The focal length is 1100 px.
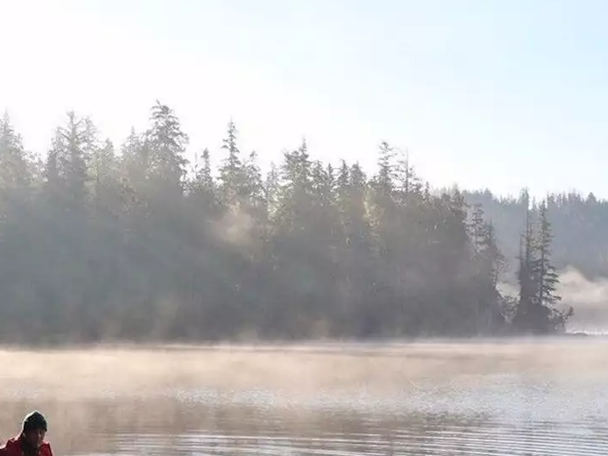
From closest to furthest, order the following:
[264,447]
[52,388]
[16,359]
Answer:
[264,447]
[52,388]
[16,359]

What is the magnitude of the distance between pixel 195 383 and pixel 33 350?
32.9m

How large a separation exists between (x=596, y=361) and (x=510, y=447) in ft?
143

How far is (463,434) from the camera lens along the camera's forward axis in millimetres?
27527

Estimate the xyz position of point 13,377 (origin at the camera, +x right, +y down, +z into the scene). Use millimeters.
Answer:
(-12946, 6647, 48399)

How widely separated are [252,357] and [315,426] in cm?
3954

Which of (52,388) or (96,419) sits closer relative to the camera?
(96,419)

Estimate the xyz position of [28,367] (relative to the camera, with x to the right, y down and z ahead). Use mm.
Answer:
(-14299, 7221, 56457)

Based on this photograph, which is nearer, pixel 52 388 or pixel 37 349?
pixel 52 388

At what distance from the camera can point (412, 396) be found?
3892 centimetres

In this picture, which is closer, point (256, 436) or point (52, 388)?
point (256, 436)

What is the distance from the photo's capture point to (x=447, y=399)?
37533 mm

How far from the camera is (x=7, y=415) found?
31680mm

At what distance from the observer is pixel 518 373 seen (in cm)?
5307

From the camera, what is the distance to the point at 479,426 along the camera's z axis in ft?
96.3

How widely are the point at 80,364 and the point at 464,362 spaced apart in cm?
2216

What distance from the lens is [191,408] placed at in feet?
114

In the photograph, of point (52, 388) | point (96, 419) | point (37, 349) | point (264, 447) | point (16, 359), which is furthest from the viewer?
point (37, 349)

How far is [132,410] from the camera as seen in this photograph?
1354 inches

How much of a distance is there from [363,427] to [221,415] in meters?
5.42

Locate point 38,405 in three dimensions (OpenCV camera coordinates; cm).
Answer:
(-877, 586, 3588)

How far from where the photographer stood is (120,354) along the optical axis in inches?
2781

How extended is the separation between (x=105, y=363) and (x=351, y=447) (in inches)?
1489
